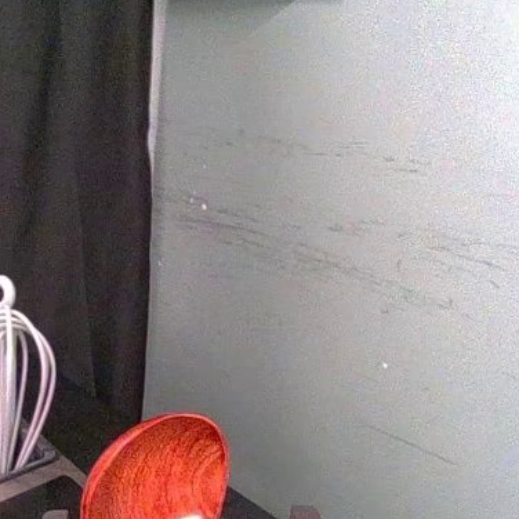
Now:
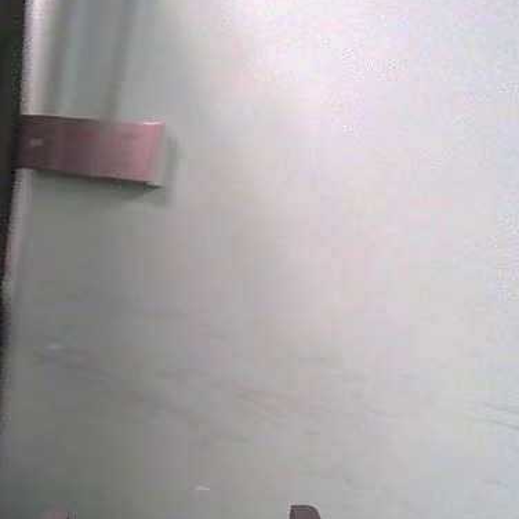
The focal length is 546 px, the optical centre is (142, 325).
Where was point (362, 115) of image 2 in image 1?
out of view
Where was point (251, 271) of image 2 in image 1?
[463, 71]
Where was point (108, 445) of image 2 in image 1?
[268, 316]
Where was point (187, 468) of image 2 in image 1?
[364, 341]
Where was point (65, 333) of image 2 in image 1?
[216, 189]
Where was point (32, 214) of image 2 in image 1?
[171, 50]
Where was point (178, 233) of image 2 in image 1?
[355, 38]
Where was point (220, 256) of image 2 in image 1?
[415, 58]
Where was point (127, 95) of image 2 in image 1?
out of view
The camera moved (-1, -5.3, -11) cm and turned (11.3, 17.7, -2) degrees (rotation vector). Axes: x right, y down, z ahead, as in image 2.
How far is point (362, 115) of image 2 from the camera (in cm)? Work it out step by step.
Match in image 1: out of view, so can't triangulate
Depth by eye ≈ 68.5 cm
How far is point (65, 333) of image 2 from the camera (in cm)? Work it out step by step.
Match in image 1: (216, 189)
Lens distortion: small
With the camera's turn undone = (216, 189) rotated by (-11.3, -17.7, 2) degrees = (48, 299)
Parallax in y = 299 - 333 = -34 px
Pixels from centre = 299 - 325 = -26 px
Depth = (focal length × move down - pixels from centre × move ahead) / parallax = (546 × (-5.3) - (-26) × (-11)) / (-34) = (-2893.8 - 286) / (-34) = -3179.8 / (-34) = 93.5 cm
